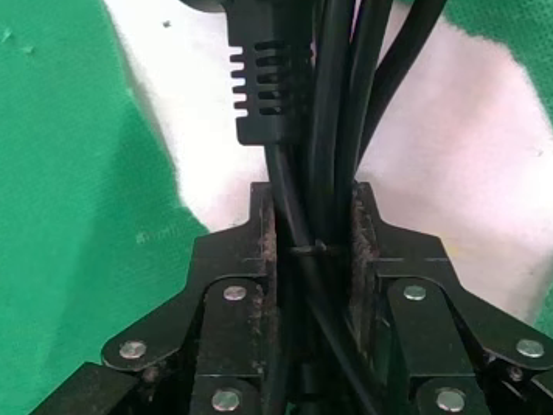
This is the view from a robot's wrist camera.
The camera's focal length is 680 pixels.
### Depth of the surface at column 114, row 89 from the viewer? A rough figure will do.
Approx. 0.18 m.

### Depth of the surface at column 33, row 6 from the viewer? A rough figure will do.
Approx. 0.18 m.

### Depth of the surface at column 2, row 229 from the viewer? A rough figure will do.
Approx. 0.20 m.

### Depth of the surface at column 409, row 205 from the viewer? A rough figure will do.
Approx. 0.17 m.

### Depth of the surface at column 339, row 395 from the viewer? A rough figure will do.
Approx. 0.14 m.

### Depth of the surface at column 459, row 227 from the viewer? A rough figure will do.
Approx. 0.16 m.

